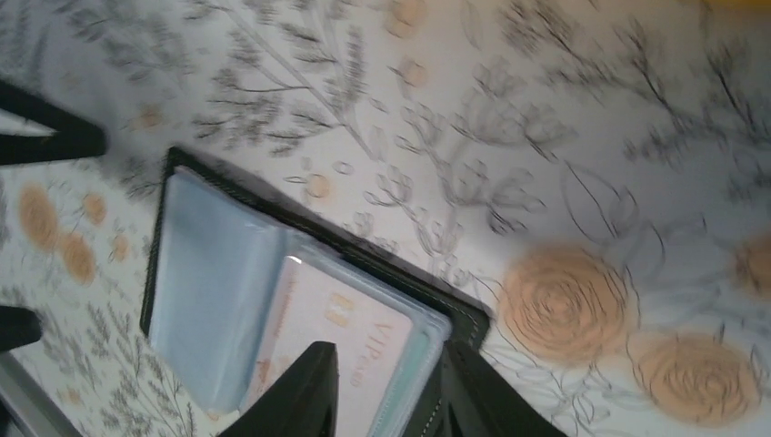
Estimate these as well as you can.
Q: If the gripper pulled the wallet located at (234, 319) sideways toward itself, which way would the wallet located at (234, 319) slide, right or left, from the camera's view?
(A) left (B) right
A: B
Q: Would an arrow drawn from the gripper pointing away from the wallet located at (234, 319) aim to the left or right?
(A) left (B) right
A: B
